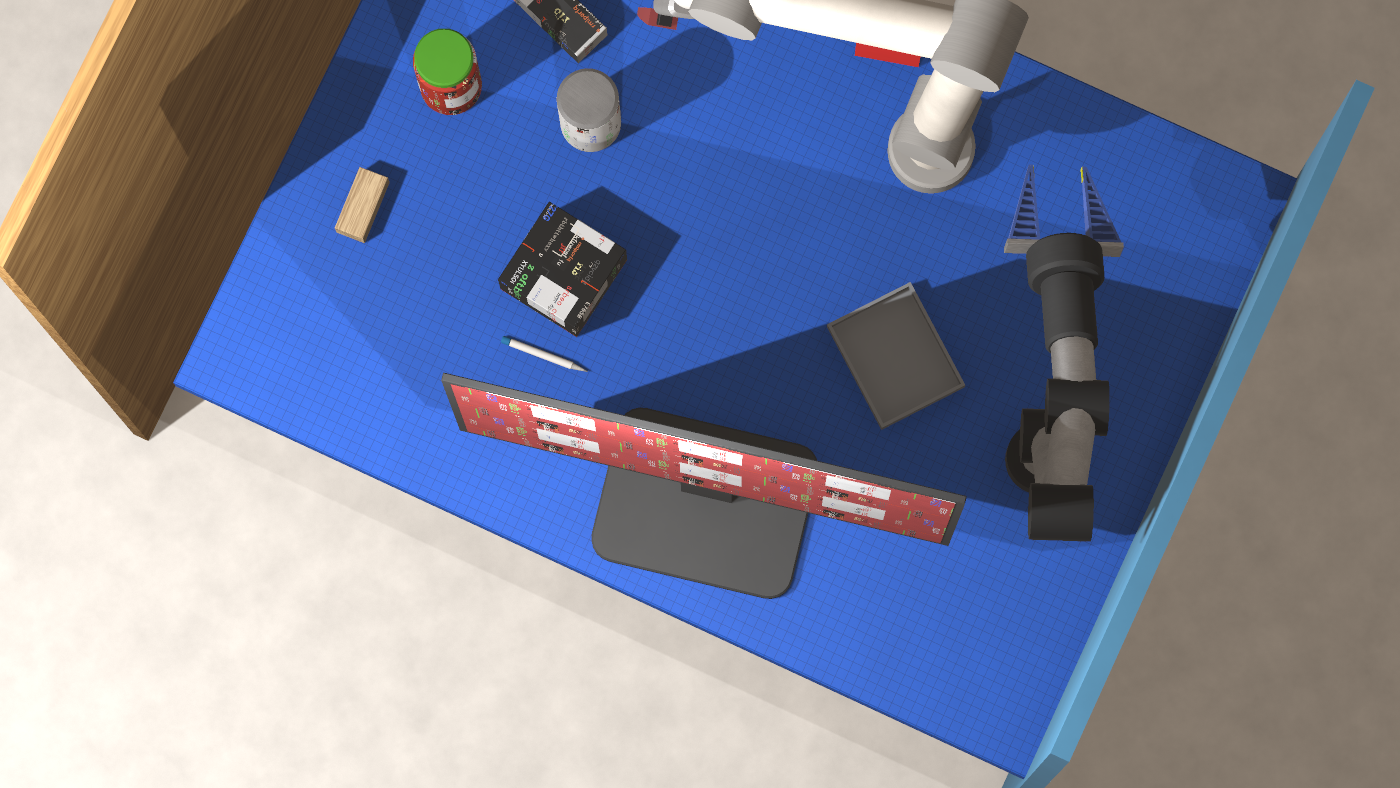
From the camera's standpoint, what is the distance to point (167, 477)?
5.551 metres

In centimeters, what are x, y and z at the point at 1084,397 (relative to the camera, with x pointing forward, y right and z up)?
(454.7, 38.8, -0.4)

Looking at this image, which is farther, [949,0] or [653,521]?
[949,0]

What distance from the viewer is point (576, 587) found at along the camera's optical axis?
5.527 metres

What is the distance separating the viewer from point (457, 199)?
4884 millimetres

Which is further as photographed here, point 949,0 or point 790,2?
point 949,0

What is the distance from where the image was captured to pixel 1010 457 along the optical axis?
480.1 cm

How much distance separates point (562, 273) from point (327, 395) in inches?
11.35

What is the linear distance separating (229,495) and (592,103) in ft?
3.280

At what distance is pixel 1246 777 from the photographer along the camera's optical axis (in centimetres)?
548.6

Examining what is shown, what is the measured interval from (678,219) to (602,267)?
0.119 meters

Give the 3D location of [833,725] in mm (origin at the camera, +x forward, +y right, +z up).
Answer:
(5499, 163, -404)

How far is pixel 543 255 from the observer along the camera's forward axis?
4812 mm

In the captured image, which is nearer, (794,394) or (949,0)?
(794,394)

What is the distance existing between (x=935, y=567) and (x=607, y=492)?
35.9 centimetres

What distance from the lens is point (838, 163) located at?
488.8 cm

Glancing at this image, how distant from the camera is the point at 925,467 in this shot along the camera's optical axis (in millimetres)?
4834
